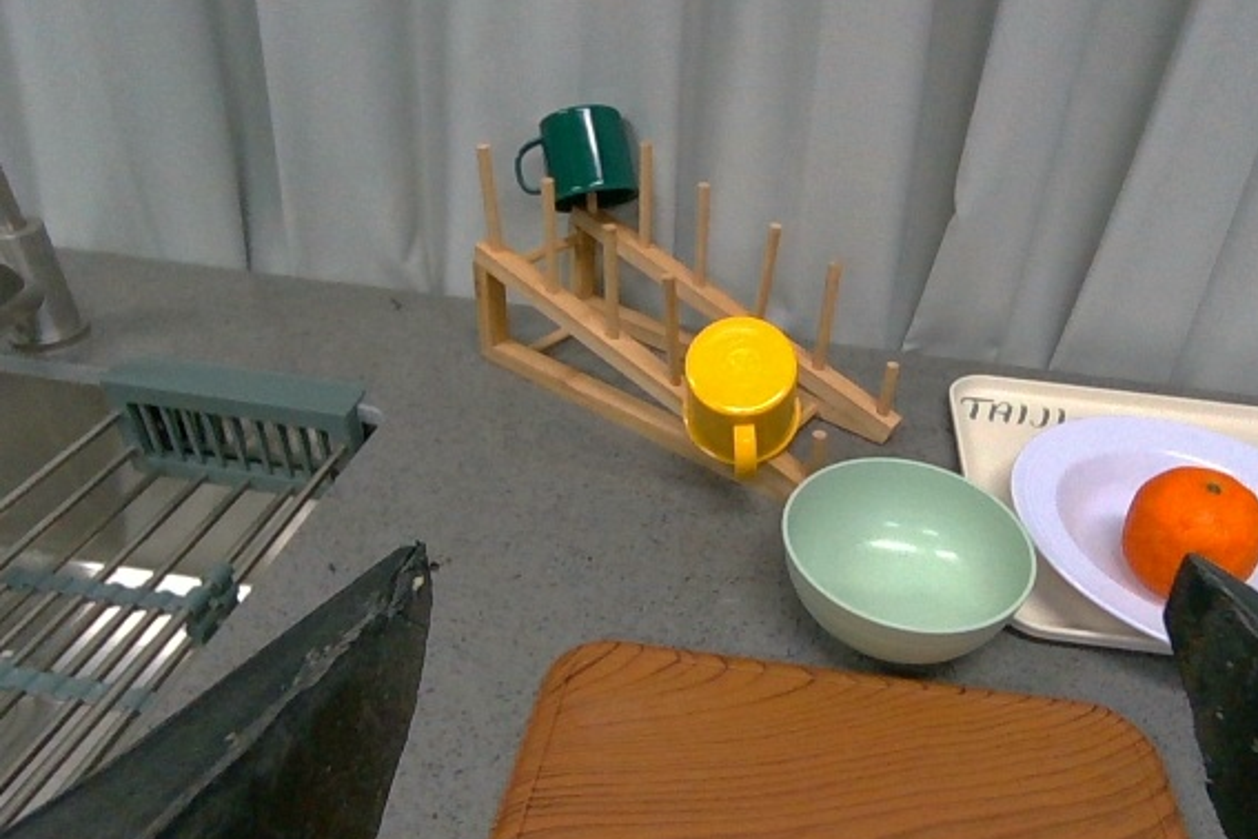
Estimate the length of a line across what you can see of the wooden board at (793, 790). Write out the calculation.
True size ≈ 30.6 cm
Opposite edges: (509, 790), (1168, 790)
Apparent size = 1168 - 509 = 659 px
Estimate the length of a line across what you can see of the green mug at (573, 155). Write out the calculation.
True size ≈ 7.2 cm
Opposite edges: (569, 108), (578, 201)
Apparent size = √((578 - 569)² + (201 - 108)²) = 93 px
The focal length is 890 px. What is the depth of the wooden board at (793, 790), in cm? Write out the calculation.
Distance from the camera = focal length · true size / apparent size = 890 · 30.6 / 659 = 41.3 cm
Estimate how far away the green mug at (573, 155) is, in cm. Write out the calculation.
Distance from the camera = focal length · true size / apparent size = 890 · 7.2 / 93 = 68.9 cm
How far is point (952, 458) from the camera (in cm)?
64.5
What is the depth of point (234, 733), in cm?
6.9
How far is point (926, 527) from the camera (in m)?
0.535
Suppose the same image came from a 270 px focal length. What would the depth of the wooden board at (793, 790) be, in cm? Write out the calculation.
Distance from the camera = focal length · true size / apparent size = 270 · 30.6 / 659 = 12.5 cm
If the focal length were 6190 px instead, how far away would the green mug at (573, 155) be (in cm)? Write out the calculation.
Distance from the camera = focal length · true size / apparent size = 6190 · 7.2 / 93 = 479.2 cm
